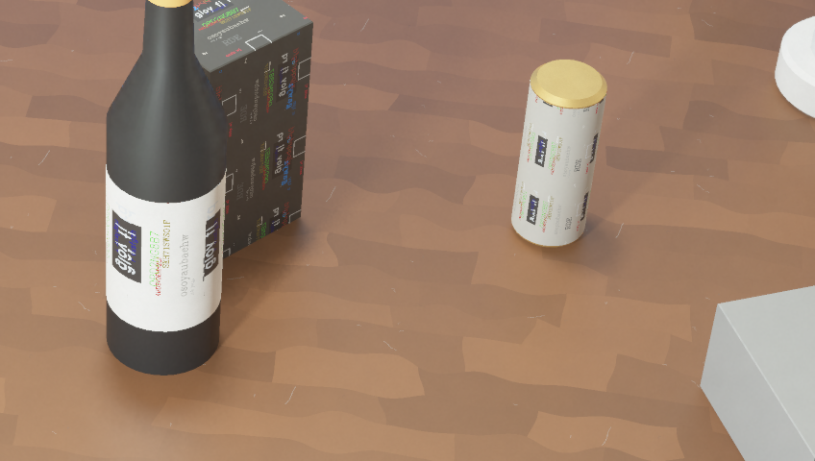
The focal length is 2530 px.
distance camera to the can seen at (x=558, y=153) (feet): 5.7
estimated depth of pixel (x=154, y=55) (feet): 5.0
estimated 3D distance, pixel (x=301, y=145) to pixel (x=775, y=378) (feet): 1.2
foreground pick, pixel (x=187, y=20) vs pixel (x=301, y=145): pixel (x=187, y=20)
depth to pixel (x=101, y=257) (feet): 5.8
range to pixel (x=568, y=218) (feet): 5.9
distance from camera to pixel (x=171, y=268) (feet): 5.3
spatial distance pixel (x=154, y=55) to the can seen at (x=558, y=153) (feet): 1.1
